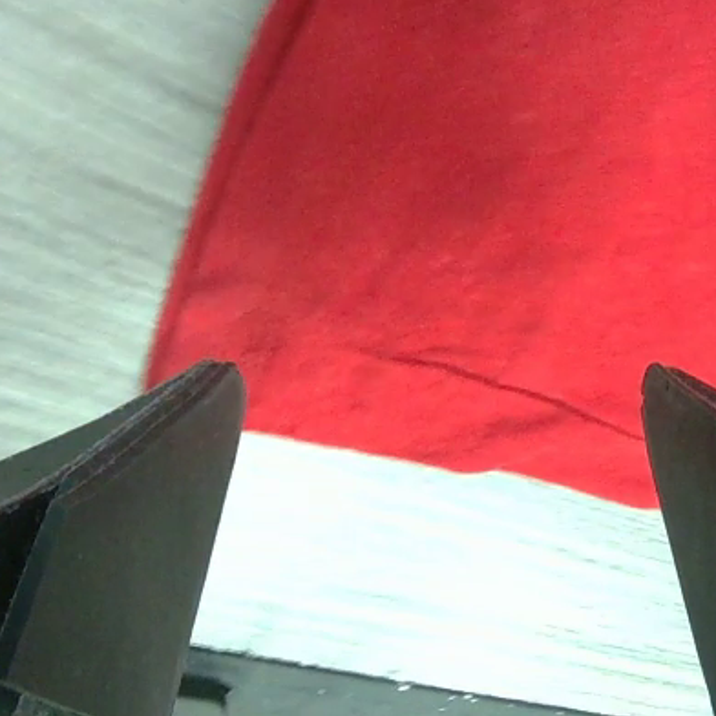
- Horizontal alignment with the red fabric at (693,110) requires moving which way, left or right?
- Right
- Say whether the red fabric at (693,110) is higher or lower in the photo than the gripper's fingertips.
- Higher
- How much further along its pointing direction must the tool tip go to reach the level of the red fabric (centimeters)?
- Roughly 7.8 cm
